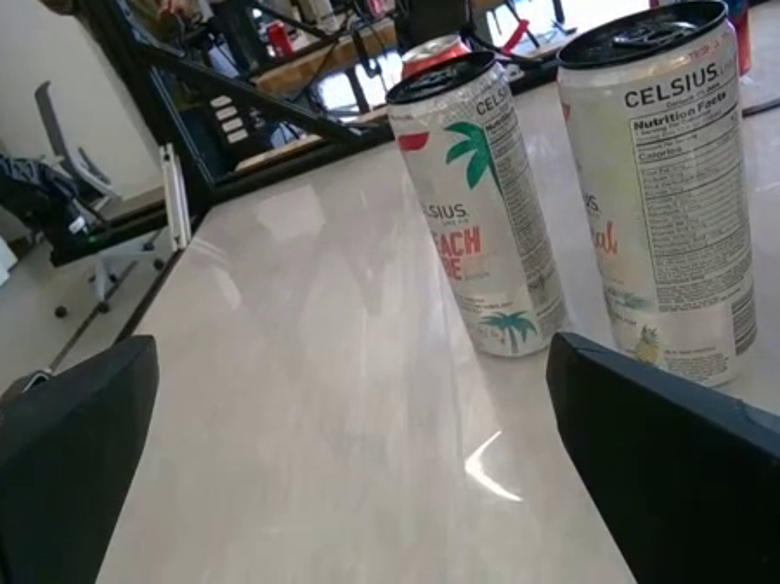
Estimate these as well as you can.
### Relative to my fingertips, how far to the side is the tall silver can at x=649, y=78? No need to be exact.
107 mm to the right.

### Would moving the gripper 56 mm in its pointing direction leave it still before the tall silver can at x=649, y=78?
Yes.

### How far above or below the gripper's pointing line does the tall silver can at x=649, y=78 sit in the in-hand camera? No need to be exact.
51 mm up.

